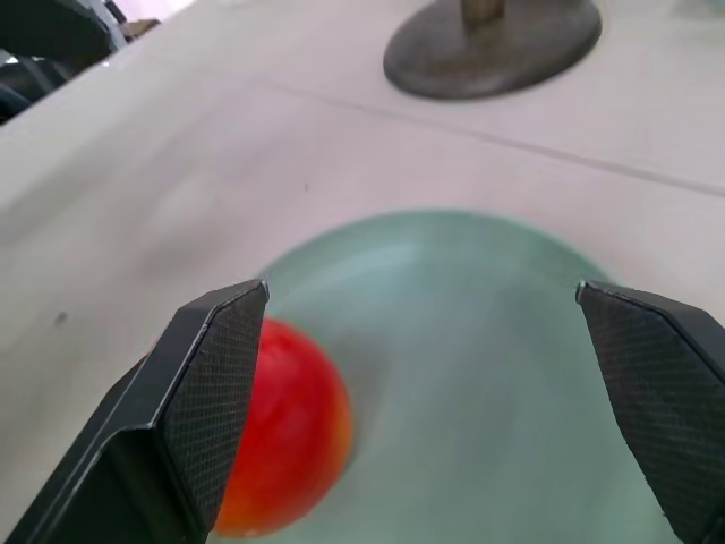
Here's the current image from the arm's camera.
Q: Can you tell how far pixel column 283, row 346 is from the camera in inches? Answer in a sentence.
A: Seen from the camera, pixel column 283, row 346 lies at a depth of 5.9 in.
Q: Tell me by how much pixel column 421, row 116 is farther from the camera than pixel column 437, row 333. Measure in inches. Answer in a sentence.
A: The range offset of pixel column 421, row 116 beyond pixel column 437, row 333 is 4.6 in.
Q: In terms of depth, which comes first from the camera: pixel column 356, row 325 or pixel column 284, row 517? Answer in a sentence.
A: When pixel column 356, row 325 and pixel column 284, row 517 are compared by distance to the camera, the closer is pixel column 284, row 517.
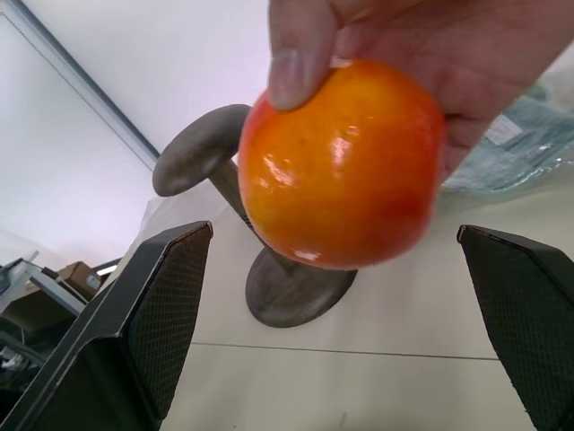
Q: Can you tell how far pixel column 145, row 334 is from the camera in inches? Answer in a sentence.
A: Seen from the camera, pixel column 145, row 334 lies at a depth of 2.5 in.
Q: Tell me by how much pixel column 213, row 171 is farther from the camera than pixel column 263, row 192. Measure in inches. Answer in a sentence.
A: The range offset of pixel column 213, row 171 beyond pixel column 263, row 192 is 7.9 in.
Q: In terms of depth, which comes first from the camera: pixel column 259, row 329 or pixel column 305, row 83? Answer in a sentence.
A: When pixel column 259, row 329 and pixel column 305, row 83 are compared by distance to the camera, the closer is pixel column 305, row 83.
